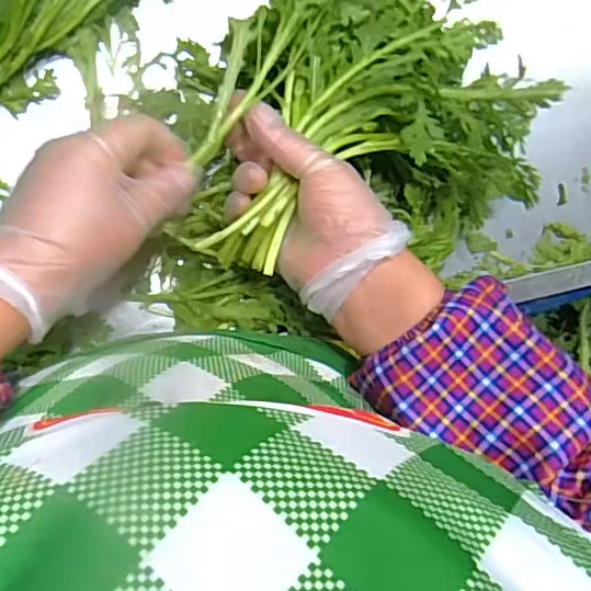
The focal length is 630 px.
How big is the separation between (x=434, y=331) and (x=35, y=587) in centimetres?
22.1

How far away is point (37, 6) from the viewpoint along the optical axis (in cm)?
39.9

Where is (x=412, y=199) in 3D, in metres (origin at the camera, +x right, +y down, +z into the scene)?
(0.081, -0.067, 0.436)

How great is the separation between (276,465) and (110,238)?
0.18m

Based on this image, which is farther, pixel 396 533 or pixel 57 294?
pixel 57 294

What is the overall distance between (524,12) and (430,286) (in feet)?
0.95

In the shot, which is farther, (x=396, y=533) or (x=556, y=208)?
(x=556, y=208)

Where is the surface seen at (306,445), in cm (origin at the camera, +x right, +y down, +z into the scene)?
(0.3, 4.3, 17.8)

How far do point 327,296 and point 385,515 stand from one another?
0.652 ft

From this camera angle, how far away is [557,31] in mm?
502

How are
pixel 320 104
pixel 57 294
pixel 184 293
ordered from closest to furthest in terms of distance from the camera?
pixel 57 294, pixel 320 104, pixel 184 293

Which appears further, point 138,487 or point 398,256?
point 398,256

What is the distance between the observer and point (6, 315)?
0.28m

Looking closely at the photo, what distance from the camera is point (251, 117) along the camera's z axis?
356 millimetres

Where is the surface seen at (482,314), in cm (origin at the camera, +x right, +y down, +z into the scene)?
(9.5, 1.0, 32.2)

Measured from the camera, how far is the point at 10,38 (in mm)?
402

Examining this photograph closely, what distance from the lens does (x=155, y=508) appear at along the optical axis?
15.2cm

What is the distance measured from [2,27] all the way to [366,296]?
293mm

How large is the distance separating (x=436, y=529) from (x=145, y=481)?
76 mm

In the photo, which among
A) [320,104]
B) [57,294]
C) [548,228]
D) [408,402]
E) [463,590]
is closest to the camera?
[463,590]

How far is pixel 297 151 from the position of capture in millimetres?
351

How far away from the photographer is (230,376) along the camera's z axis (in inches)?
11.62

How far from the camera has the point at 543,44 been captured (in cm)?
49.9
